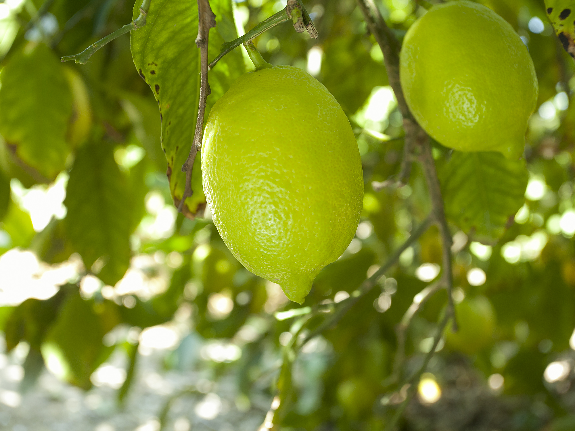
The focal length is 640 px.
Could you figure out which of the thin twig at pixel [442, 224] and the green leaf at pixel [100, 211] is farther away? It's the green leaf.
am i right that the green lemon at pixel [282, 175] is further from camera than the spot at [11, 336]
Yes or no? no
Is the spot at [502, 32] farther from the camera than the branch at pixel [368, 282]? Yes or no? no
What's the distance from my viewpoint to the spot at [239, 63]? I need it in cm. The depth is 26.9 cm.
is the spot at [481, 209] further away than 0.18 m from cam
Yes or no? yes
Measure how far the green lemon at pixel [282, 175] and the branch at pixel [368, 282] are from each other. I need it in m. The distance is about 0.128 m.
